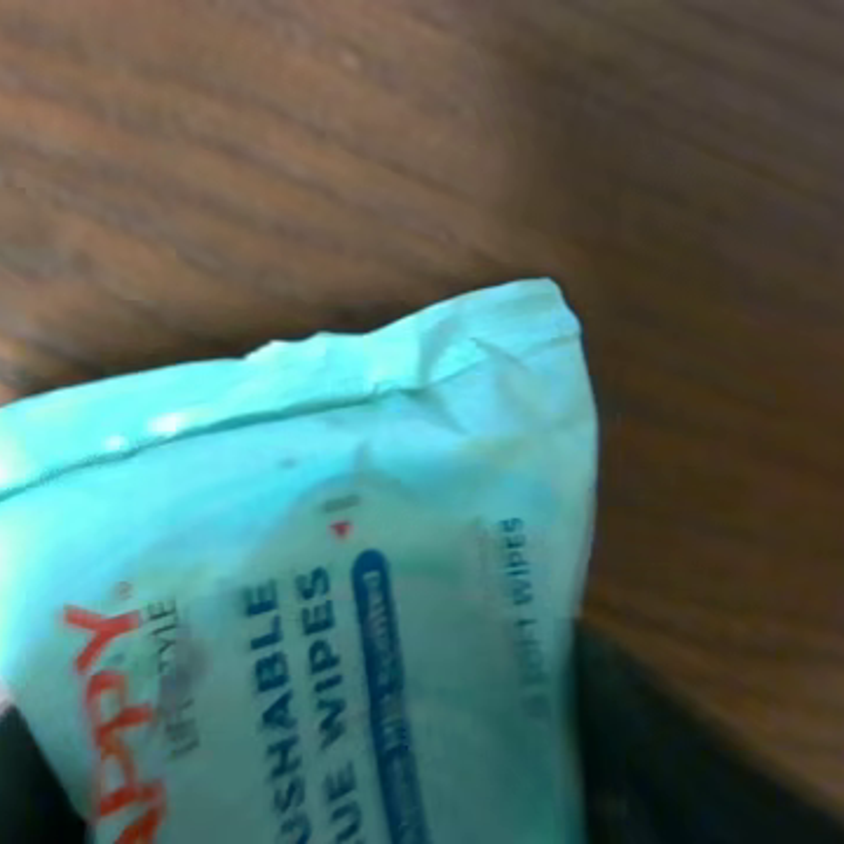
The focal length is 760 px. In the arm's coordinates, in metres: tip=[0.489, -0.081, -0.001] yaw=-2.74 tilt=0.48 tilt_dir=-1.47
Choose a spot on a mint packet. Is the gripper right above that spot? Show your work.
Mint packet: at (249, 549)
Where the gripper would land: (317, 698)
Offset right in the image ~ -0.009 m
Offset up in the image ~ 0.021 m
Image right, in the arm's axes = (cos(yaw), sin(yaw)) = (cos(-2.74), sin(-2.74)) = (-0.920, -0.391)
Image up, in the arm's axes = (-sin(yaw), cos(yaw)) = (0.391, -0.920)
Move = offset right * image right + offset up * image up = -0.009 * (-0.920, -0.391) + 0.021 * (0.391, -0.920) = (0.016, -0.016) m
New position = tip + move = (0.489, -0.081) + (0.016, -0.016) = (0.505, -0.097) m
Length of the move = sqrt(0.016**2 + (-0.016)**2) = 0.023 m
Lined up (within 0.02 m)? 0.023 >= 0.02, so no
